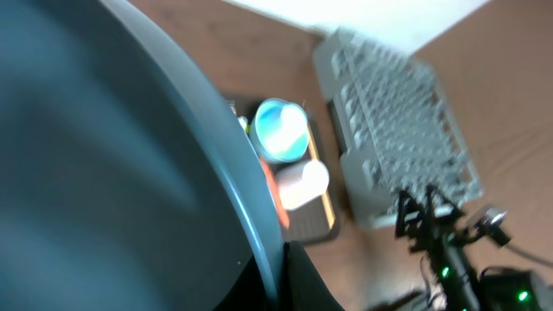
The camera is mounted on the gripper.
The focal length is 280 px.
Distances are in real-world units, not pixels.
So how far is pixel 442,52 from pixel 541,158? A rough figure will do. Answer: Looks like 46 centimetres.
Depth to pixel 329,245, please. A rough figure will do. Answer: I'd estimate 56 centimetres.
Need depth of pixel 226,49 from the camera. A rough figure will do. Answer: Estimated at 60 centimetres.
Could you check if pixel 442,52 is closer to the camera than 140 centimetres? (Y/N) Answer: Y
